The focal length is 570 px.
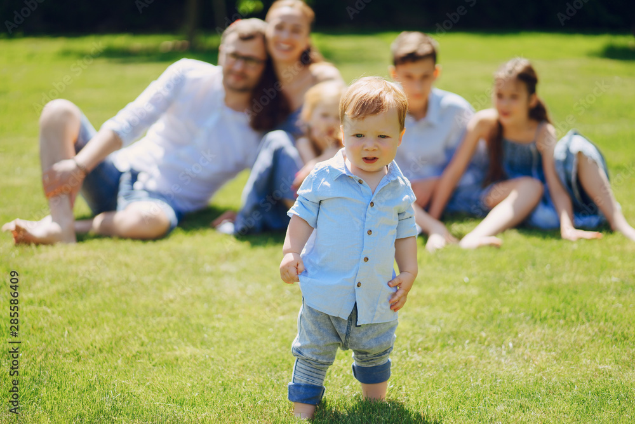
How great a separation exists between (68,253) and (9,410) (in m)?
1.55

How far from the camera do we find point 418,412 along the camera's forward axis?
2164mm

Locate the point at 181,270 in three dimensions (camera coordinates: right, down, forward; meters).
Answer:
(-0.82, 0.35, 3.43)

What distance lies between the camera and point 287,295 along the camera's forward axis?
3.14 meters

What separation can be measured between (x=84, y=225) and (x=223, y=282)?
4.32ft

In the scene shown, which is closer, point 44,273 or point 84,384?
point 84,384

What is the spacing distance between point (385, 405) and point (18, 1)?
1728cm

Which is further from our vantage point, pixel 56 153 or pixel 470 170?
pixel 470 170

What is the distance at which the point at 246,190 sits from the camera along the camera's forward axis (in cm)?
407

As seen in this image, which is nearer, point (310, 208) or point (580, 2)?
point (310, 208)

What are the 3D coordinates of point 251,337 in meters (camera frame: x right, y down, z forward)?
(-0.31, 0.59, 2.71)

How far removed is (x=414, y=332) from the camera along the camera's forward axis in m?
2.77

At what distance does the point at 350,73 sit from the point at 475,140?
7.04m

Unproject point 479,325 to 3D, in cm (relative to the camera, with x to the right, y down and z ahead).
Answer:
(80, 56, 280)

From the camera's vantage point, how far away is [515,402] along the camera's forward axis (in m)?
2.23

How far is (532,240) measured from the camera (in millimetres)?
3891

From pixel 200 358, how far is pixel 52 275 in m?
1.24

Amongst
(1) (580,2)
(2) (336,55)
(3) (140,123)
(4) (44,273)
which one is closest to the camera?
(4) (44,273)

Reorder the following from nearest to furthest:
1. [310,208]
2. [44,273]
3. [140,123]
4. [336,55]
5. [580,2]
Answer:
[310,208] → [44,273] → [140,123] → [336,55] → [580,2]

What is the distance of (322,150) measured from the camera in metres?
4.04

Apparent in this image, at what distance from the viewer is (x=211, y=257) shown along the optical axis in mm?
3654

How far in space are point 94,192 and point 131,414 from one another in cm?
234

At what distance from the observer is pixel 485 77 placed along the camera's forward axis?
10.2 metres
